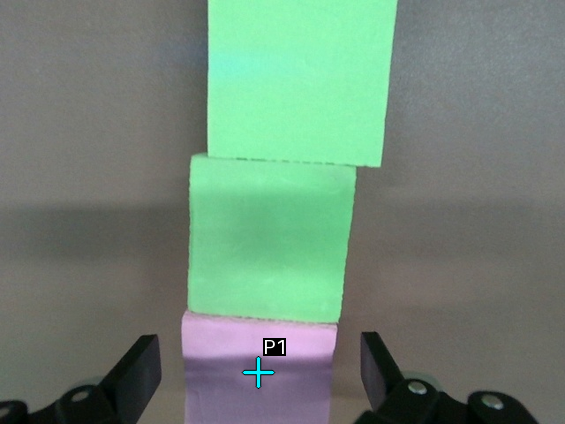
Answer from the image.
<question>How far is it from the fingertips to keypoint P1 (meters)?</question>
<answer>From the fingertips, the distance to keypoint P1 comes to 0.020 m.</answer>
